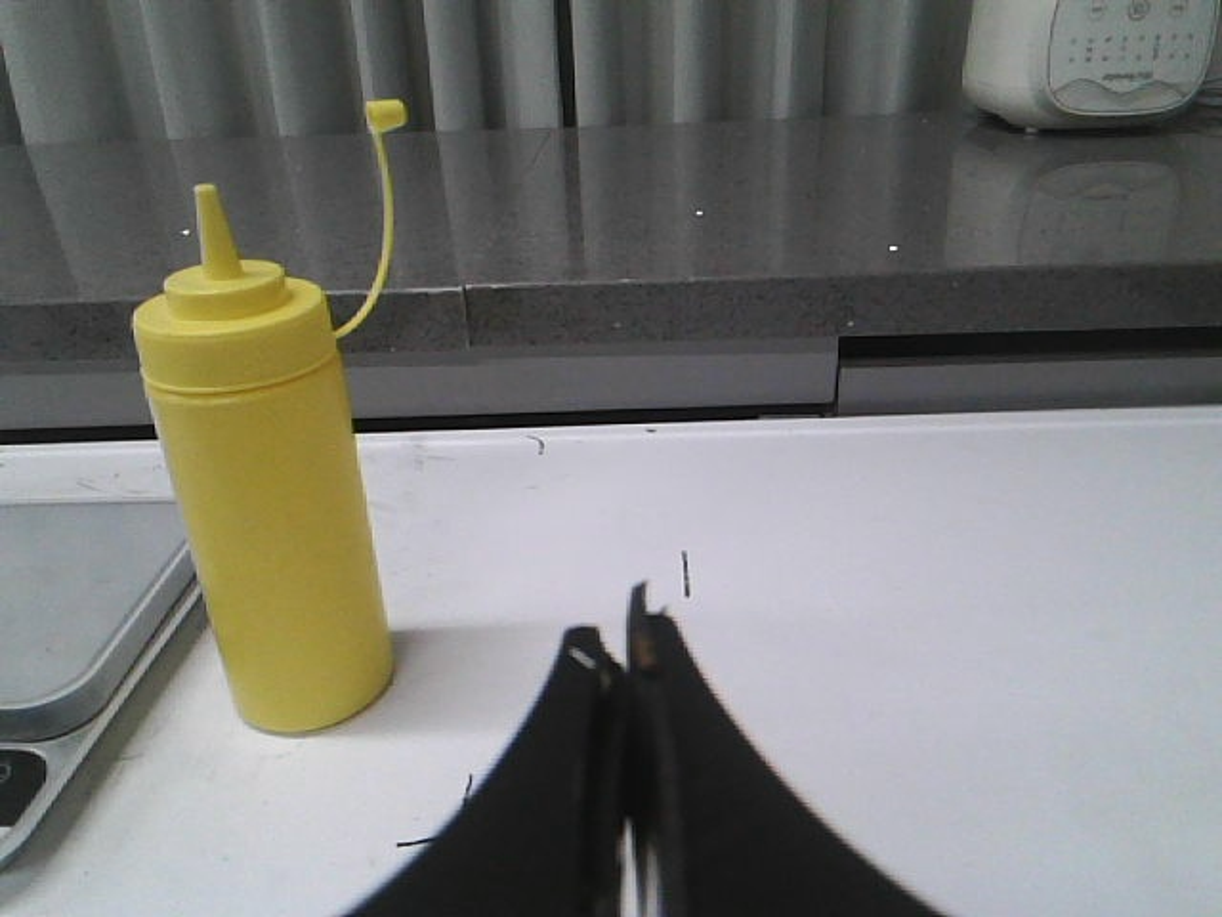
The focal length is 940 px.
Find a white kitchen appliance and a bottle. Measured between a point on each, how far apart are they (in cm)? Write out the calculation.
White kitchen appliance: at (1051, 62), depth ≈ 84.3 cm
Bottle: at (239, 354), depth ≈ 29.8 cm
Gap in the image plane ≈ 59.6 cm
Depth gap = 84.3 − 29.8 = 54.5 cm
Distance = √(gap in the image plane² + depth gap²) = √(59.6² + 54.5²) = 80.8 cm
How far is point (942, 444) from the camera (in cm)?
55.7
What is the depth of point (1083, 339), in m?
0.59
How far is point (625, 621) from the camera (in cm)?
41.9
